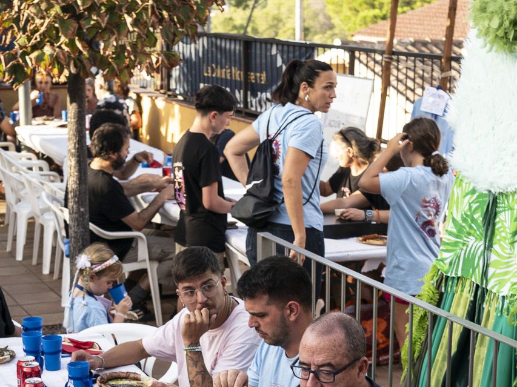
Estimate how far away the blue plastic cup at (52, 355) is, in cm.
466.0
